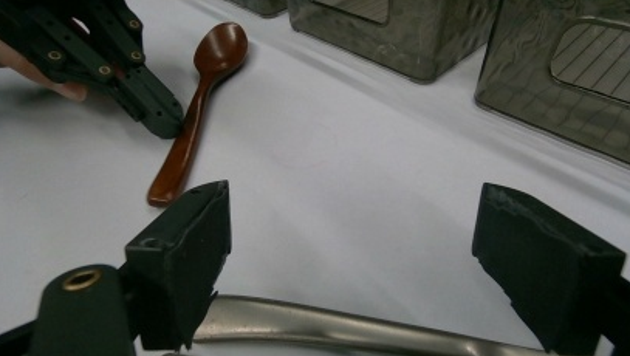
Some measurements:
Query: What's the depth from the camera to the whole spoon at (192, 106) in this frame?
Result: approx. 227 millimetres
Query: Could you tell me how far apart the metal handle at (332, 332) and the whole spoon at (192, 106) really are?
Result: approx. 172 millimetres
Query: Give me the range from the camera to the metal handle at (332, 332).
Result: approx. 122 millimetres
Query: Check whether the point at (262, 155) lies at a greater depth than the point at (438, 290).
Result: yes
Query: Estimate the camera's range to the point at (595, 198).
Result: approx. 149 millimetres
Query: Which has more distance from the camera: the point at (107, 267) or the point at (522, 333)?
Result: the point at (522, 333)
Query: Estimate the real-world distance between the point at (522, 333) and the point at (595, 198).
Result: approx. 76 millimetres
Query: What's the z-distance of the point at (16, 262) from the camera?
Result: approx. 166 millimetres
